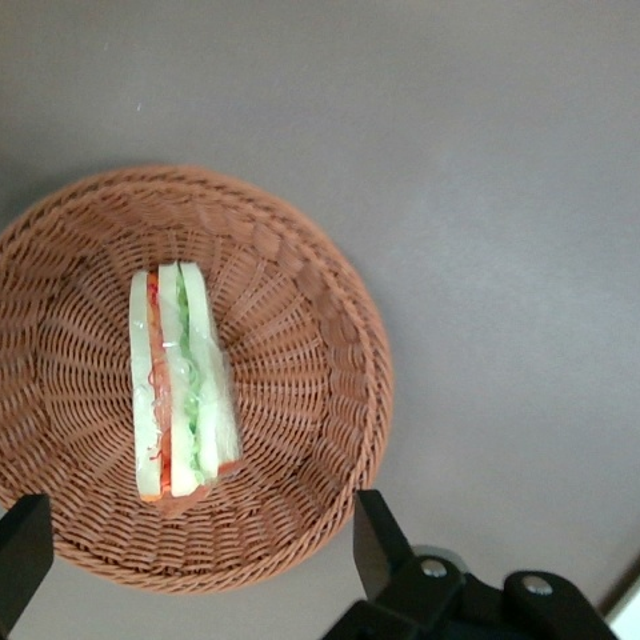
Input: Trimming one side off the image so that the sandwich stays in, which side goes, the left or right? Answer in JSON.
Output: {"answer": "right"}
Input: Which half of the picture (right or left) would you mask so that the sandwich disappears? Answer in JSON.
Output: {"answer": "left"}
